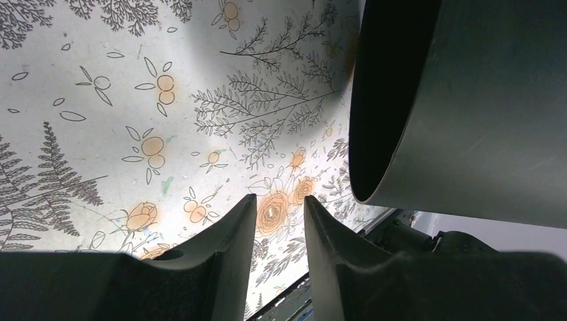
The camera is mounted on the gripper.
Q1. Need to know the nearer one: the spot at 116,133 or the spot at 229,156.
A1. That would be the spot at 116,133.

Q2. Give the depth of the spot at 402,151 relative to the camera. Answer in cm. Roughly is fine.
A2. Its depth is about 12 cm.

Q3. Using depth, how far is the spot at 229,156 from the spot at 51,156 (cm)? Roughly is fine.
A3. Looks like 10 cm.

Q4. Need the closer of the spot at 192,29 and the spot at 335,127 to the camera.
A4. the spot at 192,29

